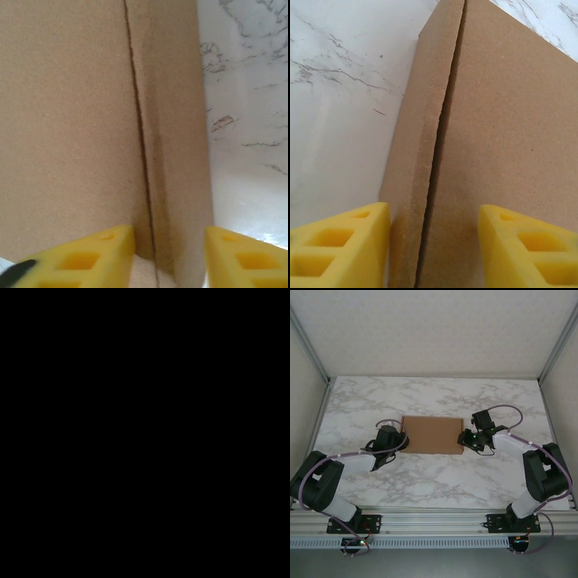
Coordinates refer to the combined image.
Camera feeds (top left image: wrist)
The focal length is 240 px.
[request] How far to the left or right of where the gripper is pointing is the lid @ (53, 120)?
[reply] 5.4 cm left
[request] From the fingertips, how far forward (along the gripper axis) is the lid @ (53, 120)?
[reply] 3.4 cm
